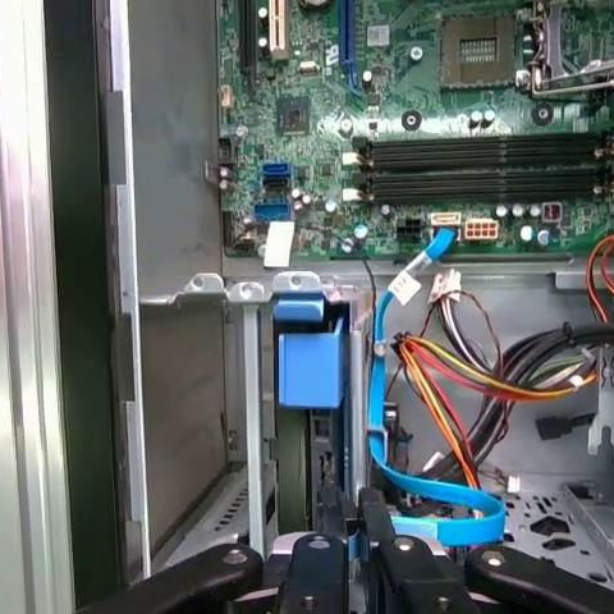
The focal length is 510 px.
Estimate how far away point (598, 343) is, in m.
0.254
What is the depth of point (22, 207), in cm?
36.6
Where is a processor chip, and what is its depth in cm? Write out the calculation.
Pixel: (477, 44)
Edge pixels: (441, 52), (514, 52)
Size in pixels = 514 - 441 = 73 px
Actual size ≈ 4.1 cm
Depth = focal length * actual size / size in pixels = 510 * 4.1 / 73 = 28.6 cm
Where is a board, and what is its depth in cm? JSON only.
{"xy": [296, 115], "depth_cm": 31.3}
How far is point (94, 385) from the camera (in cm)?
17.6
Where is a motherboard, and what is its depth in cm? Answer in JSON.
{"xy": [384, 122], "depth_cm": 30.5}
